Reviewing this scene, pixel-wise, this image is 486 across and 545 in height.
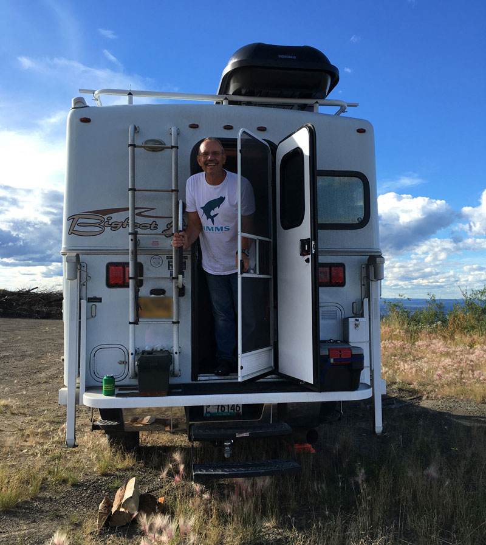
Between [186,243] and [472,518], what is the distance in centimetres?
291

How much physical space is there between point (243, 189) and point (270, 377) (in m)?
1.62

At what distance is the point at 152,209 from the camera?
4309 millimetres

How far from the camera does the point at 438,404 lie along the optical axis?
6.89 m

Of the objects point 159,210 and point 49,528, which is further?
point 159,210

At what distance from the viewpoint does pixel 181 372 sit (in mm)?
4254

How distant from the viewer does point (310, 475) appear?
169 inches

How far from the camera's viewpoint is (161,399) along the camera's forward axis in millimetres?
3783

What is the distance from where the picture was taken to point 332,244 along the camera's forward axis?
15.1 ft

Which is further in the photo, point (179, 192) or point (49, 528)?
point (179, 192)

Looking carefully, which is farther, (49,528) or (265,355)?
(265,355)

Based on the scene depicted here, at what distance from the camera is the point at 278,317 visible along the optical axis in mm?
4430

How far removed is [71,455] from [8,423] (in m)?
1.48

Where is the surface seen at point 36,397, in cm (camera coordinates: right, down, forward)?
(-291, 177, 718)

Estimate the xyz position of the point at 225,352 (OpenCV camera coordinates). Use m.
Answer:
(-0.16, 0.70, 4.50)

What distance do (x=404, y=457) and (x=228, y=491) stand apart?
180cm

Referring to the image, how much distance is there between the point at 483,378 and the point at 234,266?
5304mm

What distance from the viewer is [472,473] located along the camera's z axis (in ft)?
14.4

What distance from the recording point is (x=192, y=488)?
4.05 metres

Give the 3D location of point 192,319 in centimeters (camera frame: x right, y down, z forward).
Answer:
(-42, 40, 426)

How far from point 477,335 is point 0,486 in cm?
1030
